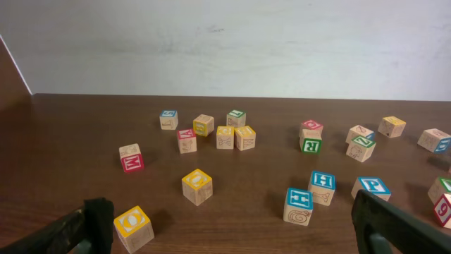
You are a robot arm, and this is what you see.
fingertips to the block at pixel (132, 223), full move in tool frame pls
Report lengths in cm. A rough figure will do.
10 left, 13 down, 11 forward
In tool terms, how much left/right and up/down until the tool tip points at the cube at pixel (298, 208)? Report lengths in cm. A rough figure will do.
9 right, 13 down
How far does the cube at pixel (298, 208) lie from the point of view of this shot? Report lengths in cm. A rough figure will do. Number only.
27
